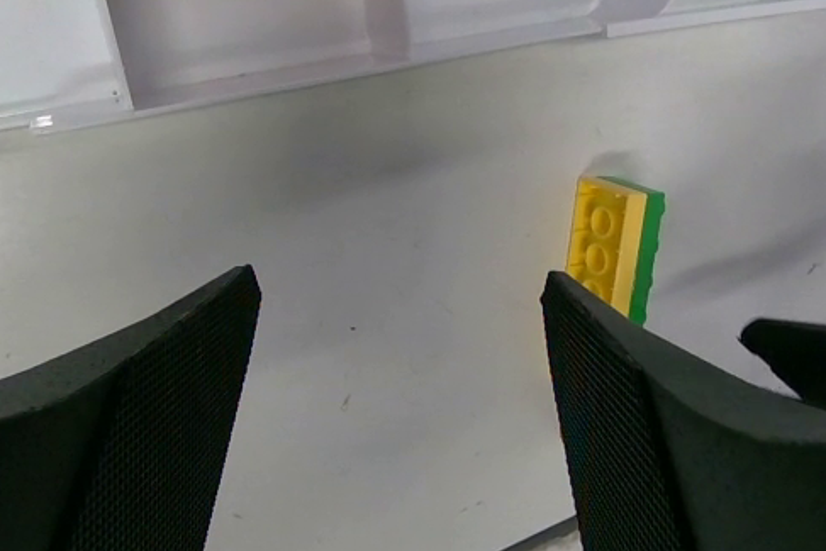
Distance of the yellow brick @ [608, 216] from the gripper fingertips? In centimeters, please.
14.1 cm
